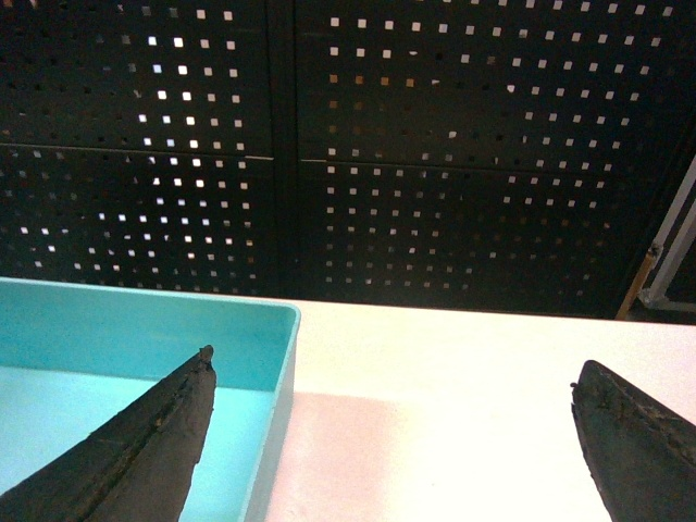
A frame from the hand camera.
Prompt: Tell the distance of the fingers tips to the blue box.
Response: 16.6 inches

